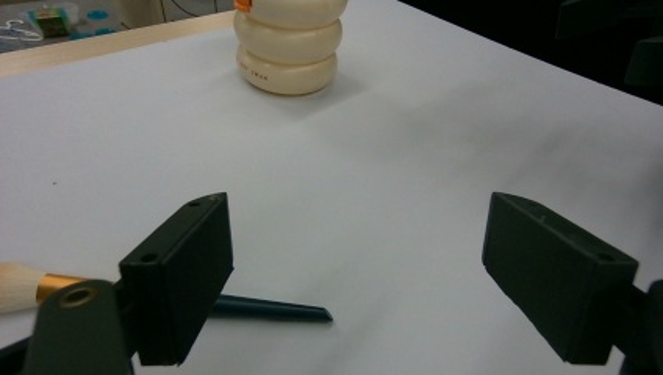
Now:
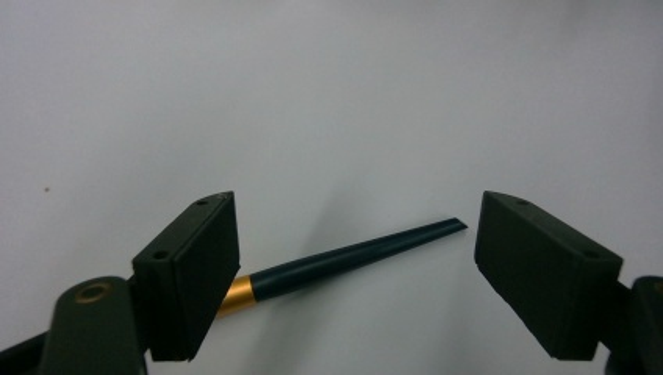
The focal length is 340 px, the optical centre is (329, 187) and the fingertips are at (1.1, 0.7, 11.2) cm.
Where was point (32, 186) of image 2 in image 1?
[40, 179]
